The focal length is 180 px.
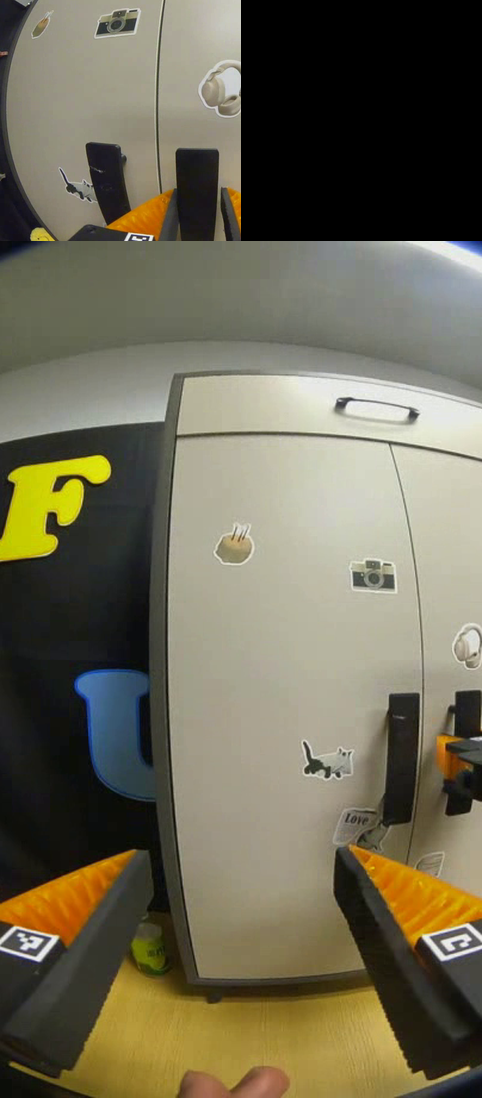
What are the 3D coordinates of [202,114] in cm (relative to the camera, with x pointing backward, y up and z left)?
(-13.8, 0.6, -6.9)

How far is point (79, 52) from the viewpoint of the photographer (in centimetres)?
18.8

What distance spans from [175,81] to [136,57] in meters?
0.05

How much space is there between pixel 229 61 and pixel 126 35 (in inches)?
4.20

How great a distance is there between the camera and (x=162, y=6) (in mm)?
150

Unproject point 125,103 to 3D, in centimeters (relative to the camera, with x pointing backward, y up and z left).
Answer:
(-16.8, 1.8, -0.4)

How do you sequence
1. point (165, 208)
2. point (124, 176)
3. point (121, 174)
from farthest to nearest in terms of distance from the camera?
1. point (124, 176)
2. point (121, 174)
3. point (165, 208)

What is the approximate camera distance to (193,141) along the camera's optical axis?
14.2 centimetres

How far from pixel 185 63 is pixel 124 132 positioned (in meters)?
0.09

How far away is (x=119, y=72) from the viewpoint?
0.554 feet

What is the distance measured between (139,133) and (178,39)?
0.347 ft

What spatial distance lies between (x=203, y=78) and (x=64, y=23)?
197 mm

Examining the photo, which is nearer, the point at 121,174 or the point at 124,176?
the point at 121,174

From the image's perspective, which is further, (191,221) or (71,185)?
(71,185)

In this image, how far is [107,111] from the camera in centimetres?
17.6

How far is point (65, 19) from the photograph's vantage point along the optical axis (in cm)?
19.8

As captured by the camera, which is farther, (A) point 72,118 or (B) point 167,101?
(A) point 72,118

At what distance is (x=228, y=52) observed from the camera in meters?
0.12

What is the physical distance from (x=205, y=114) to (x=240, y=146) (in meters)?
0.04

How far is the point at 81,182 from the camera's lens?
200mm

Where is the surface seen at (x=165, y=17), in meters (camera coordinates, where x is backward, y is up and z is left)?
(-0.147, 0.117, -0.034)

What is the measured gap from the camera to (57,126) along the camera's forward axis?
0.672 ft

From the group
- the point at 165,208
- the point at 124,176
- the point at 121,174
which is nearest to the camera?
the point at 165,208
